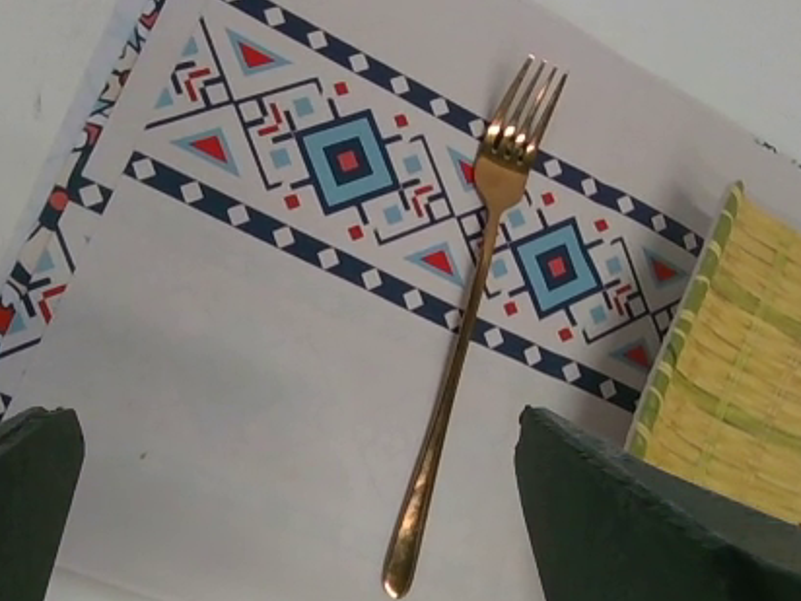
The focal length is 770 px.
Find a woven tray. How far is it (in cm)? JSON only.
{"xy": [776, 403], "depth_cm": 31.8}
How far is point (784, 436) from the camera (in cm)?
31.9
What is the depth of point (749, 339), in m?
0.310
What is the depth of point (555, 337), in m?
0.307
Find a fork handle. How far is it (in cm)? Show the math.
Pixel: (409, 531)
Opposite edges: (392, 595), (488, 212)
Size in the image = sqrt((488 - 392)^2 + (595 - 212)^2) = 395 px
Actual size ≈ 15.1 cm
Depth = focal length * actual size / size in the image = 770 * 15.1 / 395 = 29.4 cm
